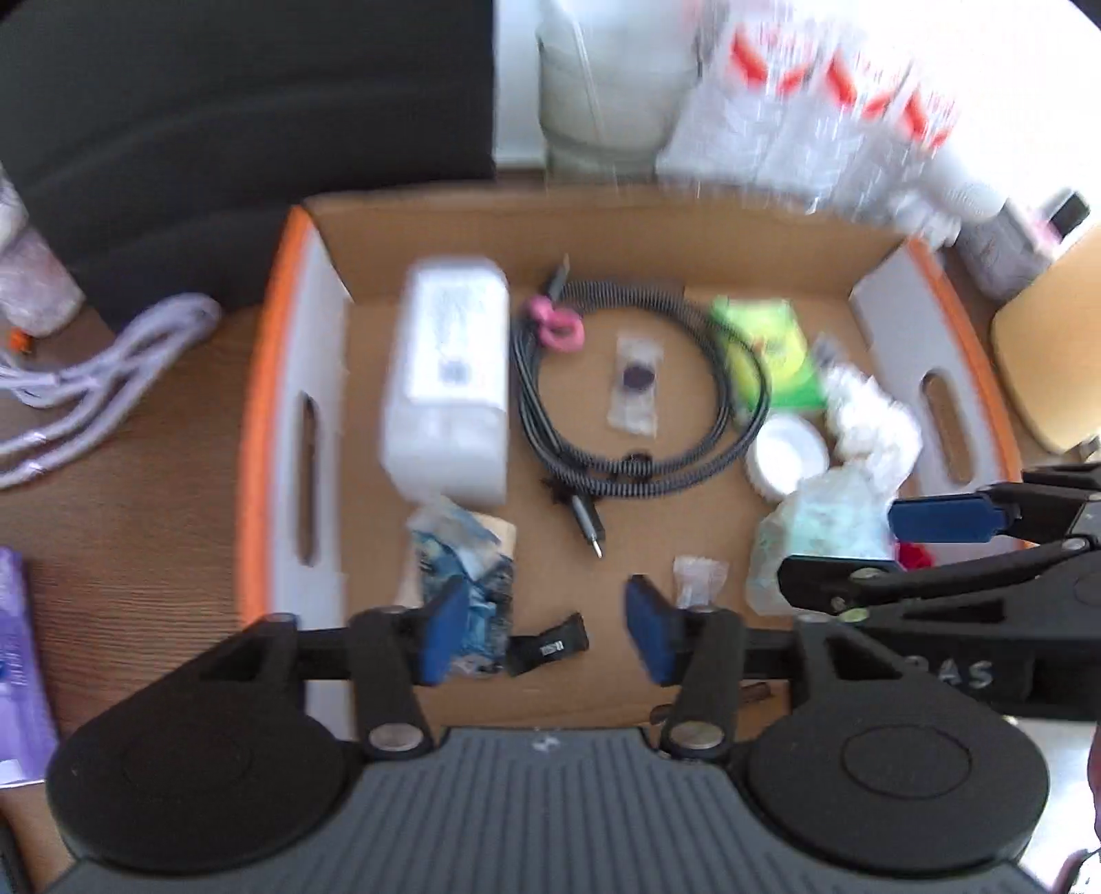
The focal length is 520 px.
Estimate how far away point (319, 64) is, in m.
0.134
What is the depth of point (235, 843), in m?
0.034
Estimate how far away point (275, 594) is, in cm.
14.1
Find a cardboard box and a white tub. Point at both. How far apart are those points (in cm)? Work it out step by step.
Cardboard box: pixel (619, 227), depth ≈ 22.7 cm
White tub: pixel (448, 384), depth ≈ 16.9 cm
Offset in the image plane ≈ 10.9 cm
Depth offset = 22.7 - 16.9 = 5.8 cm
Straight-line distance = sqrt(offset in the image plane^2 + depth offset^2) = sqrt(10.9^2 + 5.8^2) = 12.3 cm
